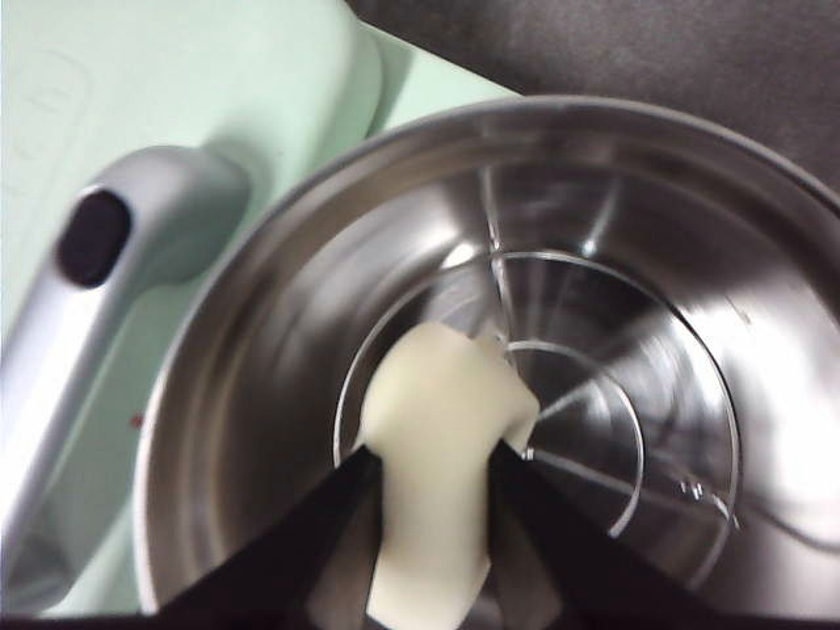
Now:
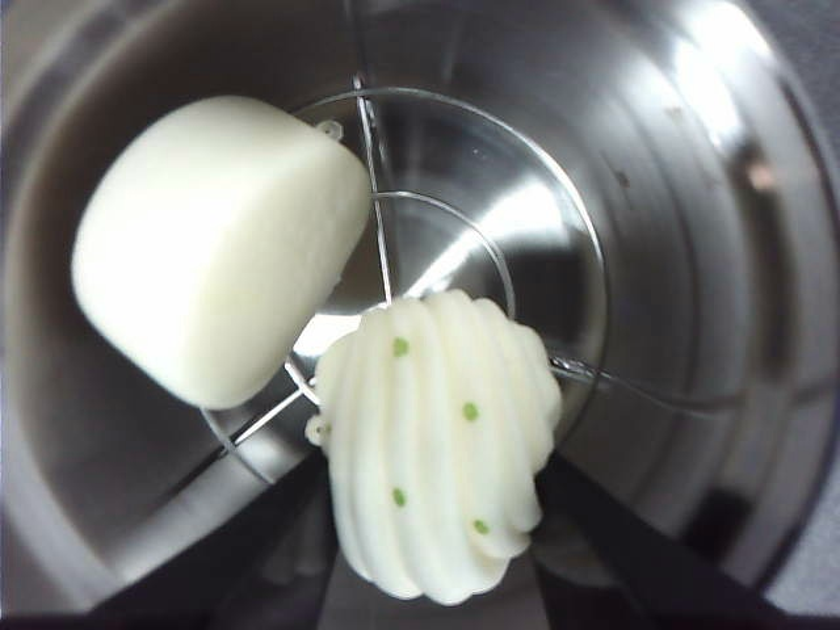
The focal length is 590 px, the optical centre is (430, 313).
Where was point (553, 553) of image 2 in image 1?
on the gripper
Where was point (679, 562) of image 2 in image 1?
on the gripper
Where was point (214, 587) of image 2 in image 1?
on the gripper
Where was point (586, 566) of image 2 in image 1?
on the gripper
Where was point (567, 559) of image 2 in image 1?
on the gripper
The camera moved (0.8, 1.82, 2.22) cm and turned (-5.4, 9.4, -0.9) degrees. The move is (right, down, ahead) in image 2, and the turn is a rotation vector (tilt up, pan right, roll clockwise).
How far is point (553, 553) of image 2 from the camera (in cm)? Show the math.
Same point in image 1: it moves with the camera, so can't triangulate
Depth by eye ≈ 9.8 cm
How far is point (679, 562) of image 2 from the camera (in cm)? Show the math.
Same point in image 1: it moves with the camera, so can't triangulate
Depth by eye ≈ 7.6 cm
